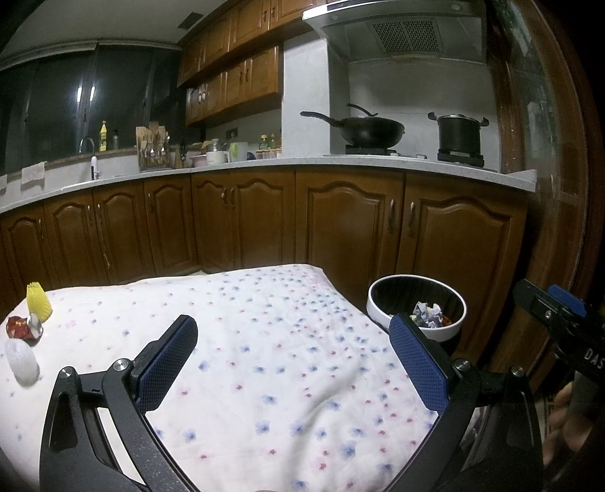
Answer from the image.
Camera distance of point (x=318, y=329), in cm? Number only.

35.2

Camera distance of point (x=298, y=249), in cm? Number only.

102.4

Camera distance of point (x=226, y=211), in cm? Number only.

127.2

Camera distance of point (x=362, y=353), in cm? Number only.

29.2

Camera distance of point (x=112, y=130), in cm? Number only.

131.4

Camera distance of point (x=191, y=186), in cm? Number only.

145.4

